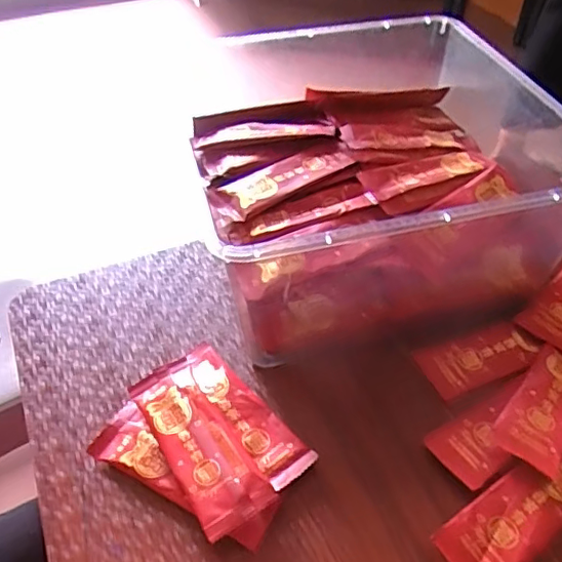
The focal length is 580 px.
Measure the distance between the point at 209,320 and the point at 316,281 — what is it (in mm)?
108

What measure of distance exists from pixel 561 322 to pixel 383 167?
19.7cm

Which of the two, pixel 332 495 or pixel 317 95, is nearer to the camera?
pixel 332 495

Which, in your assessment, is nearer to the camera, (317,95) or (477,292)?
(477,292)

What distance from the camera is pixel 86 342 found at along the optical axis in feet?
1.556

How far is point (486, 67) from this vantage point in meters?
0.535

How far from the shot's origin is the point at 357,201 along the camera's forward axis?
0.472 metres

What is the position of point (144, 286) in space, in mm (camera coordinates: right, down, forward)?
(-121, 5, 518)

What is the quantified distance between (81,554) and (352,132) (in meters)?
0.394

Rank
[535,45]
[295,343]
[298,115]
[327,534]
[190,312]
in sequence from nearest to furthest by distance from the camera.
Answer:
[327,534] → [295,343] → [190,312] → [298,115] → [535,45]

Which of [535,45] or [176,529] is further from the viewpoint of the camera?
[535,45]

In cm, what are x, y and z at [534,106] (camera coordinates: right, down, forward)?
(21.1, -14.5, 48.2)

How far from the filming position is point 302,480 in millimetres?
386

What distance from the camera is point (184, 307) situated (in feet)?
1.649

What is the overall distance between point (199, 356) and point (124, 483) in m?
0.108

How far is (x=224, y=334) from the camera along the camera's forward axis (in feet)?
1.570

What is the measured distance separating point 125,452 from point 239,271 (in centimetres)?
15.0

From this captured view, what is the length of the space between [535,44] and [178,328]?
4.046 feet

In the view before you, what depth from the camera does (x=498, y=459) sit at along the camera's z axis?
0.381 metres

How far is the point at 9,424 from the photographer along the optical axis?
705 mm

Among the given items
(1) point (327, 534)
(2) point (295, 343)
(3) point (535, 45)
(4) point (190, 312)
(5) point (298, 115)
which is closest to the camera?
(1) point (327, 534)

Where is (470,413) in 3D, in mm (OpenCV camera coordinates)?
(137, 96, 411)

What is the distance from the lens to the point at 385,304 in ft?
1.453
